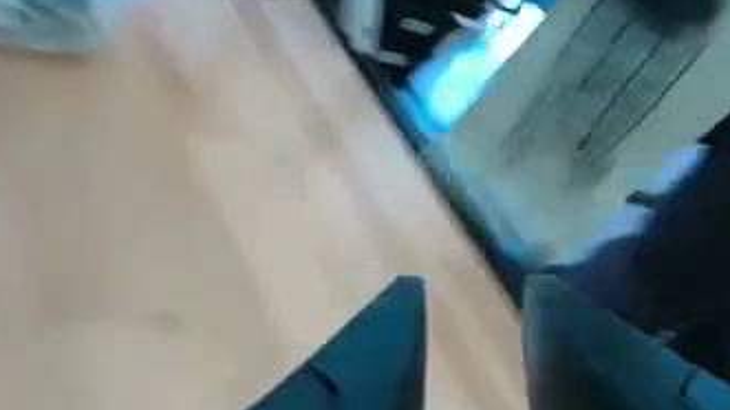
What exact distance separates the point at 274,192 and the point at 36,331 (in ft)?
0.51

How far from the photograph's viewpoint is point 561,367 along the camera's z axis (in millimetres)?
83

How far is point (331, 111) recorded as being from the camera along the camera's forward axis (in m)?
0.47

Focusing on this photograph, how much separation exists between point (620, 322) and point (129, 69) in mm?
333

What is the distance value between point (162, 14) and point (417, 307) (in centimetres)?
37.6

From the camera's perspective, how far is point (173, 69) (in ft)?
1.29

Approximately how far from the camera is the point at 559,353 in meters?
0.08

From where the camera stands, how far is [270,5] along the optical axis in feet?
1.69

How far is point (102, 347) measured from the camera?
0.26 metres

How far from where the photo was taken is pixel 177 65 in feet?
1.31

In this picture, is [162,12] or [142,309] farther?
[162,12]

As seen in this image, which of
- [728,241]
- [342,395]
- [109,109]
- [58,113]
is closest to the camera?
[342,395]

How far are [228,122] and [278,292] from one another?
111mm

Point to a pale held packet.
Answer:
(620, 89)

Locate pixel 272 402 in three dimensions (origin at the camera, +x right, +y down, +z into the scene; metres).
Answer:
(-0.009, 0.018, 0.067)

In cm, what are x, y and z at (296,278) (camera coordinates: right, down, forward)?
(-3.2, 3.5, 34.6)

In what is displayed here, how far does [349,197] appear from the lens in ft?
1.37

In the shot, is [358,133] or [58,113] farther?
[358,133]
